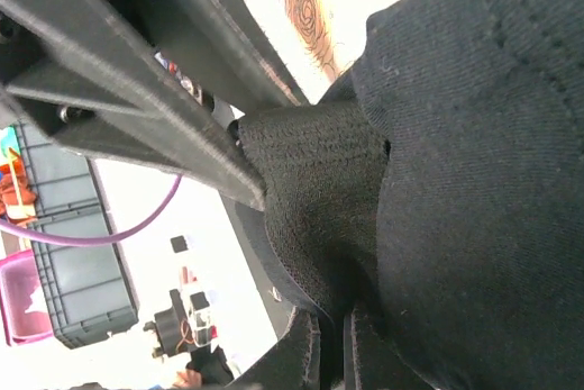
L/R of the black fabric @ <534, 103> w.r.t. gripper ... right
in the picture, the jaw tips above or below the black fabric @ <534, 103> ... below
